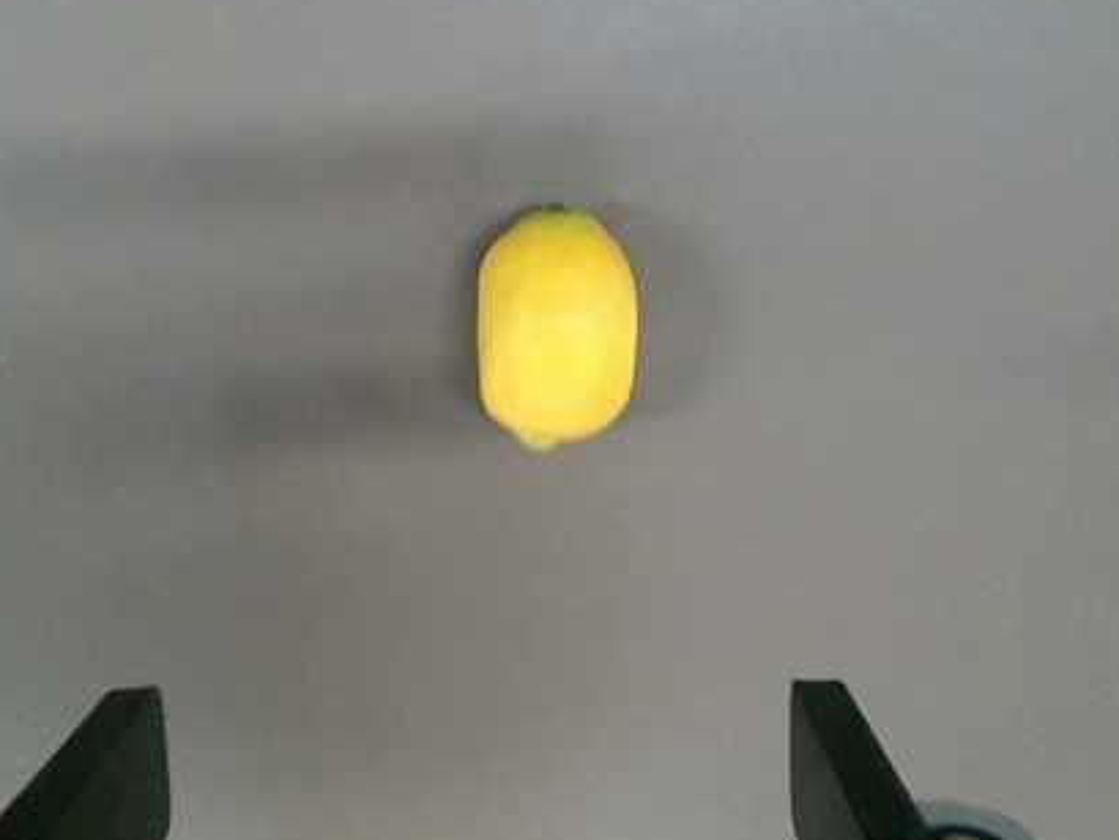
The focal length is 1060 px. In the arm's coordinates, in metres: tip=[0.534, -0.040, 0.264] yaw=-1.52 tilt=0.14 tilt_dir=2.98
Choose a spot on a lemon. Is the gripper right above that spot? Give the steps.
Lemon: at (556, 326)
Where the gripper would land: (529, 330)
Error right in the picture ≈ 0.009 m
Error up in the picture ≈ 0.001 m
Picture right, in the arm's axes = (cos(yaw), sin(yaw)) = (cos(-1.52), sin(-1.52)) = (0.051, -0.999)
Picture up, in the arm's axes = (-sin(yaw), cos(yaw)) = (0.999, 0.051)
Move = error right × picture right + error up × picture up = 0.009 × (0.051, -0.999) + 0.001 × (0.999, 0.051) = (0.001, -0.009) m
Target = tip + move = (0.534, -0.040) + (0.001, -0.009) = (0.535, -0.049) m
Distance to move = √(0.001² + (-0.009)²) = 0.009 m
Lined up (within 0.02 m)? 0.009 < 0.02, so yes
